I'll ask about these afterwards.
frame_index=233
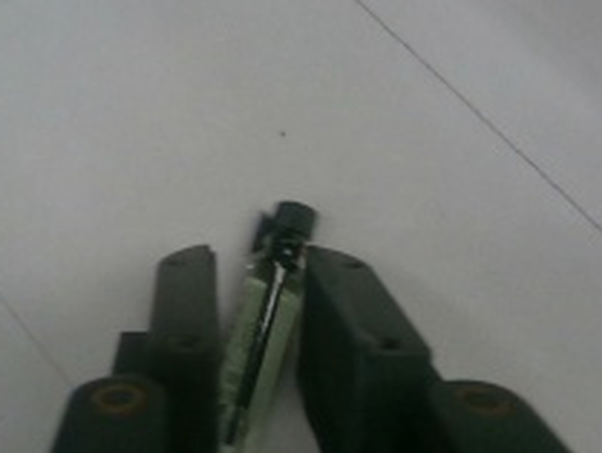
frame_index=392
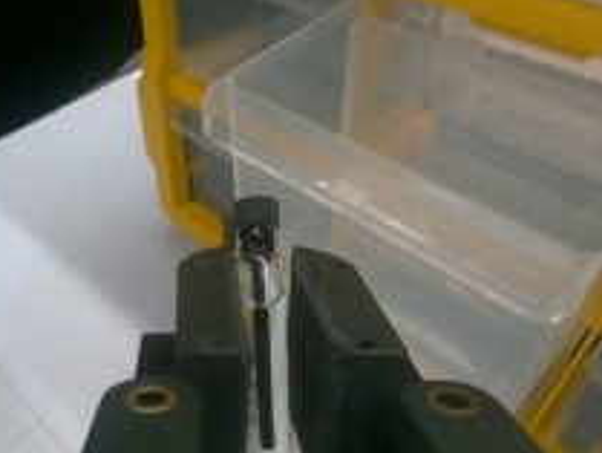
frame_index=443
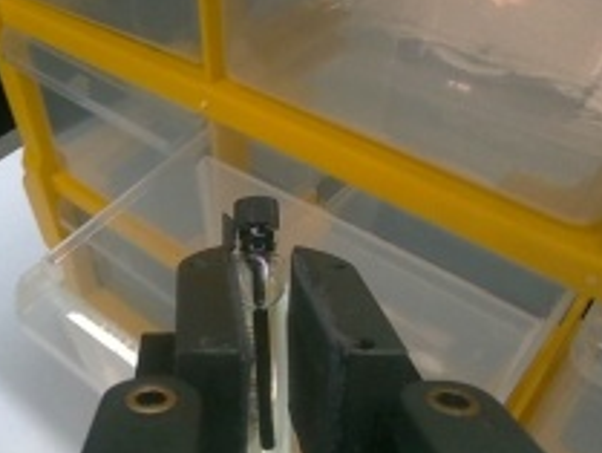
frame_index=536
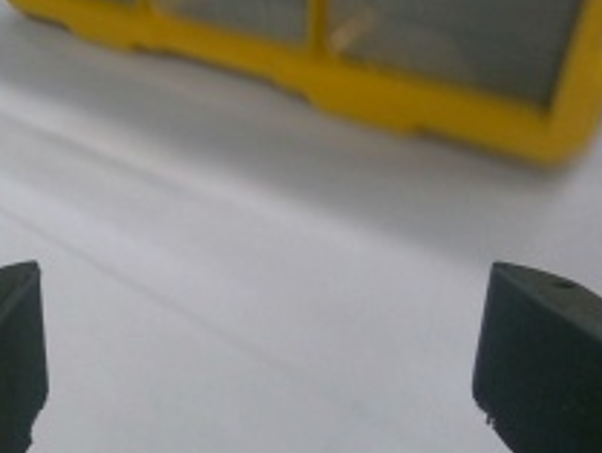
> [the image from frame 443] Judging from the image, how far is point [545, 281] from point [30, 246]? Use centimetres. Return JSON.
{"estimate_cm": 37.3}
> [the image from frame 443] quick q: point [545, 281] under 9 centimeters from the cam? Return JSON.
{"estimate": false}
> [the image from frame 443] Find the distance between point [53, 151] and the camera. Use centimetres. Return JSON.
{"estimate_cm": 30.7}
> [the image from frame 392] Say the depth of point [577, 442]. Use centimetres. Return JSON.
{"estimate_cm": 29.4}
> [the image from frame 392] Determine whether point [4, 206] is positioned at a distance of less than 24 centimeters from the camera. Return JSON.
{"estimate": false}
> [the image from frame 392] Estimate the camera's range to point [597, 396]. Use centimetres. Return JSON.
{"estimate_cm": 27.4}
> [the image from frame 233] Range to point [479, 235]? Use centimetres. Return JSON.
{"estimate_cm": 12.5}
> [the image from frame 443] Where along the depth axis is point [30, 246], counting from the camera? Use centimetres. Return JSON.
{"estimate_cm": 44.0}
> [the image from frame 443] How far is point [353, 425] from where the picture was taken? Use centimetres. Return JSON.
{"estimate_cm": 7.5}
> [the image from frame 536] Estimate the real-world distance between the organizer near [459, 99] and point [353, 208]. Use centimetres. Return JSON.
{"estimate_cm": 7.1}
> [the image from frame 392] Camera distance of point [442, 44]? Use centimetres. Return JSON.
{"estimate_cm": 23.5}
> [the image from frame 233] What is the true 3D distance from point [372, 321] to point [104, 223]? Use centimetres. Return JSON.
{"estimate_cm": 6.0}
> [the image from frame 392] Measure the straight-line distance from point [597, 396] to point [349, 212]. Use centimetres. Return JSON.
{"estimate_cm": 15.8}
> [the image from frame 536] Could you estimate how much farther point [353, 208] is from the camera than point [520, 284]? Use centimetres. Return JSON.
{"estimate_cm": 19.0}
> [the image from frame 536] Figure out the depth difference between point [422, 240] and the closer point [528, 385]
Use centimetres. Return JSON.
{"estimate_cm": 17.8}
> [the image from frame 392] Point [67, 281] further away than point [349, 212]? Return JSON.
{"estimate": true}
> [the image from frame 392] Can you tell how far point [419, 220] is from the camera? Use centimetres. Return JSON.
{"estimate_cm": 17.5}
